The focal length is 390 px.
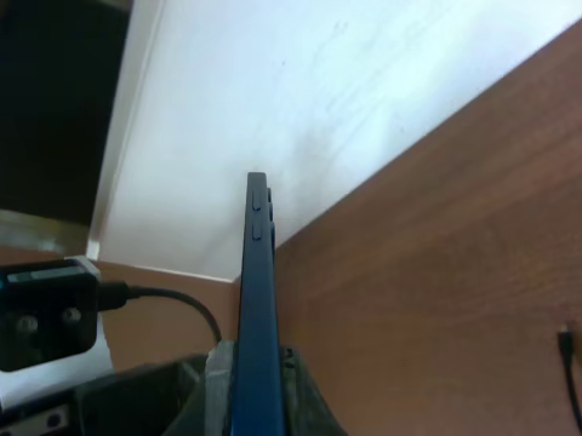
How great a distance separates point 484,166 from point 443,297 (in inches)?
6.07

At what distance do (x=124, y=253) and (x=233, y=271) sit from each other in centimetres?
27.6

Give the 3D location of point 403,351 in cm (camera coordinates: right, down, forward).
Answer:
(13.7, 16.4, 49.1)

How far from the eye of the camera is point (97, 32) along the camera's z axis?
4.227 feet

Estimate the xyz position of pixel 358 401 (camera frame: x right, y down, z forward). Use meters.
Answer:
(0.091, 0.250, 0.540)

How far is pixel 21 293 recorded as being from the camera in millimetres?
162

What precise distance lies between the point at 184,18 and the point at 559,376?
46.4cm

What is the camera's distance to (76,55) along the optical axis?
122.7cm

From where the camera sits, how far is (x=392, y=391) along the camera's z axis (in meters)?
0.49

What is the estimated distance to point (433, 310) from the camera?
46.7cm

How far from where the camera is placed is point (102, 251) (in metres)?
0.91

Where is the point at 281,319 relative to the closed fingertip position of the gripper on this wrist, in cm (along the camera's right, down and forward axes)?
(-1.3, 16.8, 69.6)

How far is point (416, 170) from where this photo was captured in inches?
21.48

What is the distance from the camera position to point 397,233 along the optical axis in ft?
1.81

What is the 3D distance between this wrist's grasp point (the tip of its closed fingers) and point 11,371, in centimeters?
14.4

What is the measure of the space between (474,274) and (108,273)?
2.757 ft

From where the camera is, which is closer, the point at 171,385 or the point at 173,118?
the point at 171,385

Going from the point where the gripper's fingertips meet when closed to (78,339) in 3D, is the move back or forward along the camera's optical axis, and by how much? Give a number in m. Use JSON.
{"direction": "forward", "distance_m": 0.091}

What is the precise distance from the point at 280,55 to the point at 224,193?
30.5 cm

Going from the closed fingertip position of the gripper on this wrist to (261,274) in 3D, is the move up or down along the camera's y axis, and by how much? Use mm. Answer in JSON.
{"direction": "up", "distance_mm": 22}

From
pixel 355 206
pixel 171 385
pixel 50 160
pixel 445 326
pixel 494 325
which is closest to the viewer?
pixel 171 385

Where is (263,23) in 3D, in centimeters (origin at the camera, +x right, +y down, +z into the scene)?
(-2.7, -19.3, 38.8)

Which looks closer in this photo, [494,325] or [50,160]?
[494,325]

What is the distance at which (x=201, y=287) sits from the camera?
1.04 m

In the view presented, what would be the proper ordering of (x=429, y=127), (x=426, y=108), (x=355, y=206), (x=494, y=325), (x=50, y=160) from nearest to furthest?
(x=494, y=325) → (x=426, y=108) → (x=429, y=127) → (x=355, y=206) → (x=50, y=160)

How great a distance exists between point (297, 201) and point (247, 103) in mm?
254

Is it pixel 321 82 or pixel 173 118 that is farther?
pixel 173 118
